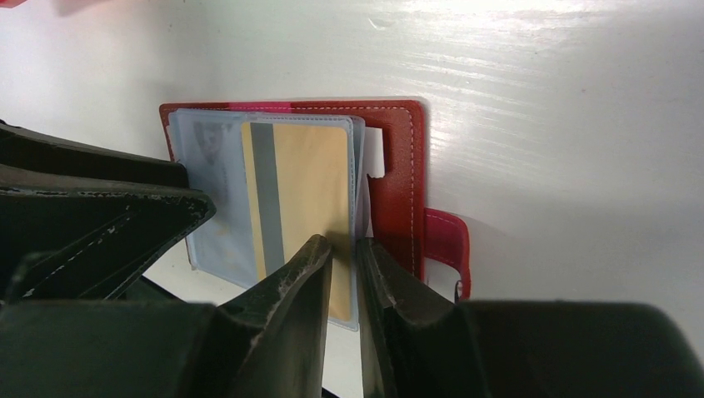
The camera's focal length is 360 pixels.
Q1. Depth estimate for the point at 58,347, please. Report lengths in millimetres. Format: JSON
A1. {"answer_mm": 30}

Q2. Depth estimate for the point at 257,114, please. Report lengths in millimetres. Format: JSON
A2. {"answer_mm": 165}

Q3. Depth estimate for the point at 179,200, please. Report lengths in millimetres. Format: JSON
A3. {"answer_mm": 165}

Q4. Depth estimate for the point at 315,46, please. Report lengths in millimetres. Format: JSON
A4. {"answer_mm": 144}

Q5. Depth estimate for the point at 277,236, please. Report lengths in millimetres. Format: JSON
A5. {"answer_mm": 176}

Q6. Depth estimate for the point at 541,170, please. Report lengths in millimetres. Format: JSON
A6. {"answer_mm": 117}

